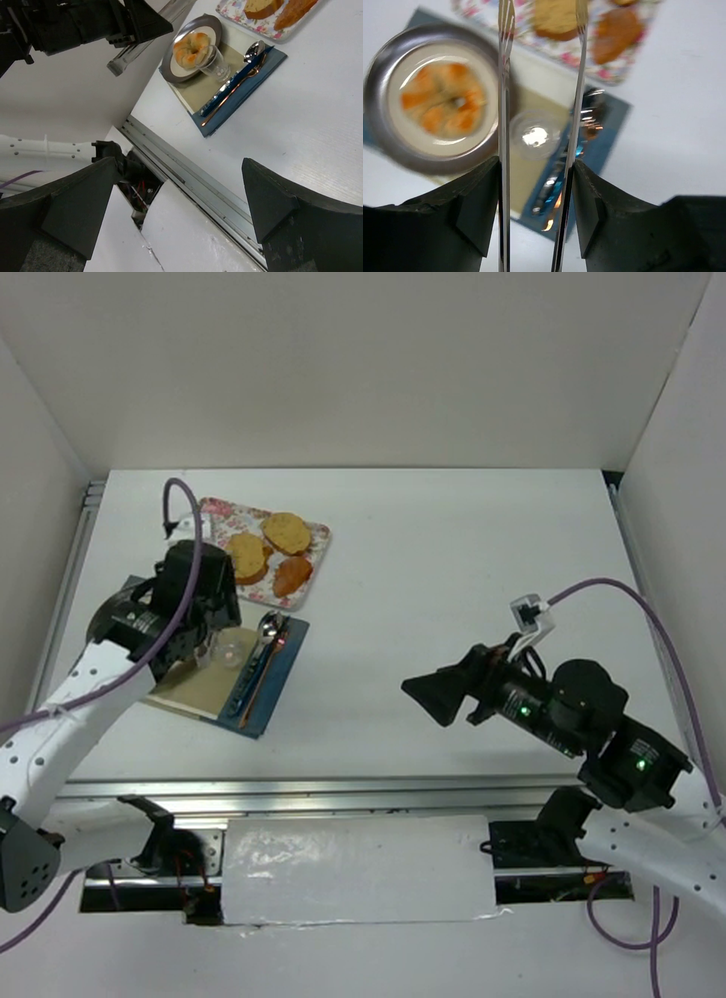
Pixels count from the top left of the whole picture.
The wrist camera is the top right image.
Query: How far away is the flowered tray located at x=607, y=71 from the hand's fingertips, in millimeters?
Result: 254
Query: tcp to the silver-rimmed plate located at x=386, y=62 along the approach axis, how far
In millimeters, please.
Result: 202
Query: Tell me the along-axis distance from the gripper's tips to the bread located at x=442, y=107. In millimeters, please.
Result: 138
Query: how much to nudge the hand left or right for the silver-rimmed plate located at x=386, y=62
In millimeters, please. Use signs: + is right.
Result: -224
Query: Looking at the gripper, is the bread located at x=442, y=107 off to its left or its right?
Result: left
